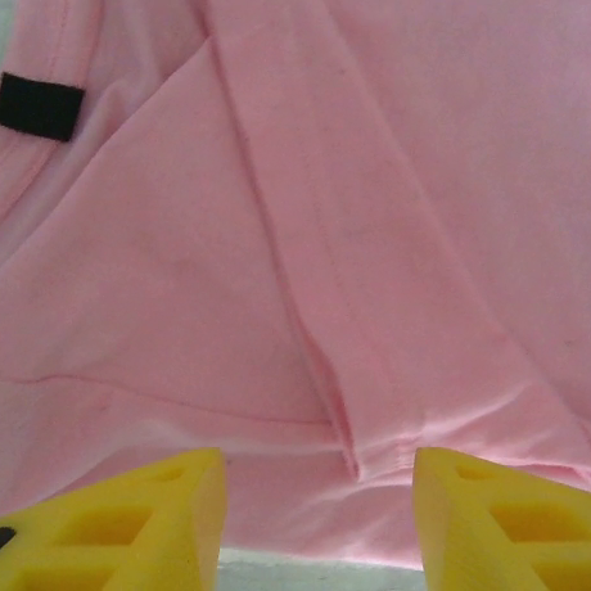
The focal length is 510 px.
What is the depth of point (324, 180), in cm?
16.6
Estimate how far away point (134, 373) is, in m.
0.159
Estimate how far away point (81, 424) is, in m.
0.157
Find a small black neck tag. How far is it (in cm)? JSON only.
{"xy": [37, 105], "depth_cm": 14.7}
